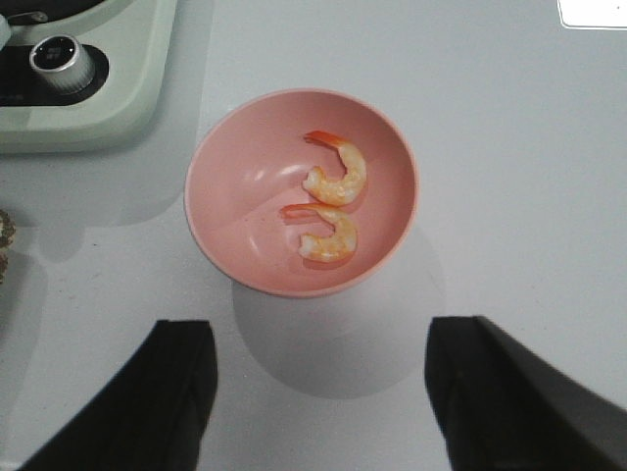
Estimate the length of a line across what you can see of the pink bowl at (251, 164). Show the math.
Real size ≈ 13.1 cm
Edges: (185, 193), (416, 193)
Size in the image = 416 - 185 = 231 px
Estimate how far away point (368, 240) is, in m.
0.305
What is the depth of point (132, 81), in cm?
31.4
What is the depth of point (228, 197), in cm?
31.0
